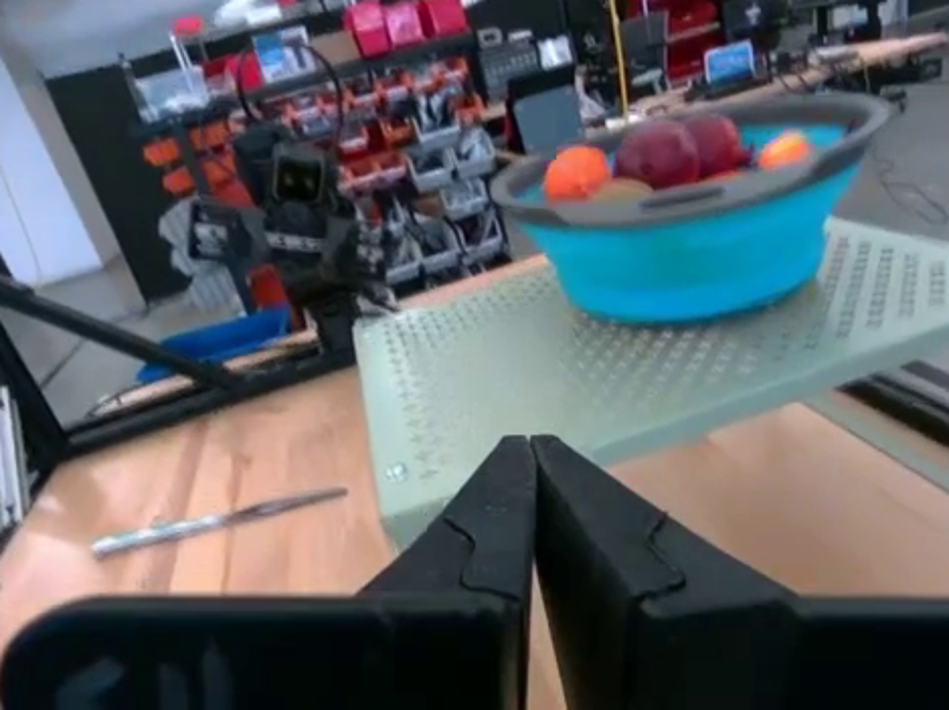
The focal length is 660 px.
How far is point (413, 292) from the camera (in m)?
2.482
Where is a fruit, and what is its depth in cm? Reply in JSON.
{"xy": [658, 150], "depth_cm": 34.2}
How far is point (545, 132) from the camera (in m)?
2.353
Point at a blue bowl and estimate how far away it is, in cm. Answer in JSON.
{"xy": [695, 253], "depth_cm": 28.6}
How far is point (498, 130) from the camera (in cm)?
248.0
